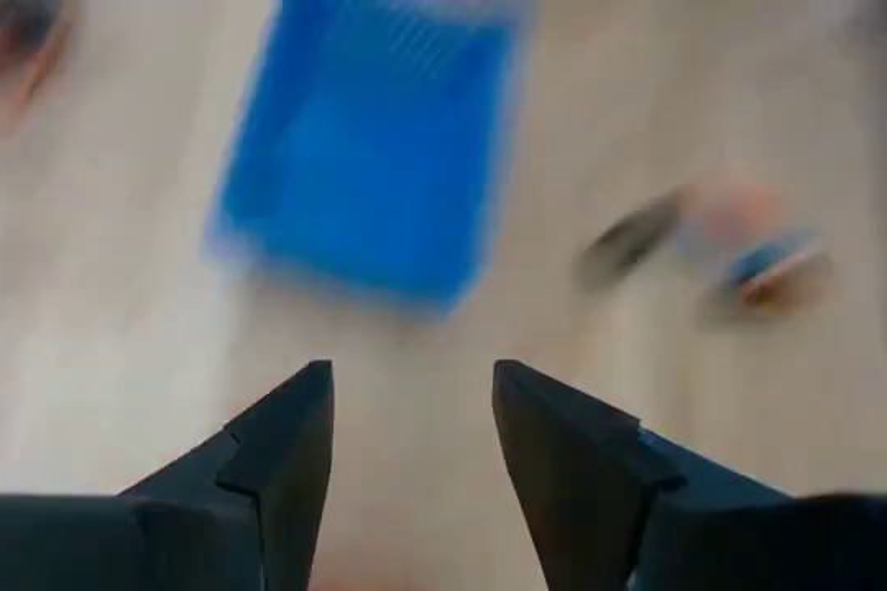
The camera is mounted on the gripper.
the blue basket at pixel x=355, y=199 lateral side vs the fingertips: left
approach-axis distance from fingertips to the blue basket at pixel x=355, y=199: 19.5 centimetres
